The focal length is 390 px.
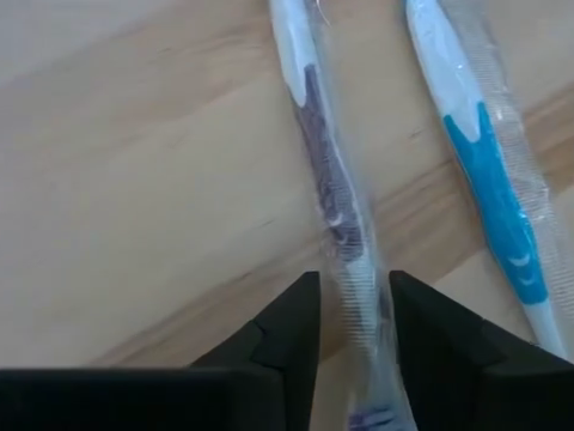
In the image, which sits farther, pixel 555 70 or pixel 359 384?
pixel 555 70

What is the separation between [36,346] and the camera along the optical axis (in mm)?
110

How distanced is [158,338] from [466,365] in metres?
0.081

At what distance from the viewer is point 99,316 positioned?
0.363 ft

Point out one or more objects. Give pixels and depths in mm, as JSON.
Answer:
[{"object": "wrapped purple toothbrush", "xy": [331, 216], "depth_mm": 114}, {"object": "wrapped blue toothbrush", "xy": [489, 204], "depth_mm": 109}]

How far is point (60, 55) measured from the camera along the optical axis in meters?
0.135

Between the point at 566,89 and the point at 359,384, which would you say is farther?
the point at 566,89

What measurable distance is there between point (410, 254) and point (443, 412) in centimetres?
4.9

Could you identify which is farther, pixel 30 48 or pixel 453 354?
pixel 30 48

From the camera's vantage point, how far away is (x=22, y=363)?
109mm

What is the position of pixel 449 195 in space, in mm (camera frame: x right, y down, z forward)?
(50, -6, 114)

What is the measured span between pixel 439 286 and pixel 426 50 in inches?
3.05

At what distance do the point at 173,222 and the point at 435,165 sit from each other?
8.1cm

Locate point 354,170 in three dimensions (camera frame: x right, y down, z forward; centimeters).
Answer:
(2.1, -1.4, 11.8)

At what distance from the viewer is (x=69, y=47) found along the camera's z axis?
0.136 metres

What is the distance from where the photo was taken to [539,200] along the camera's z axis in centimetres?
11.2

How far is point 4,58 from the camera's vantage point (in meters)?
0.136

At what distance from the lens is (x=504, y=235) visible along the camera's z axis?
0.106 metres
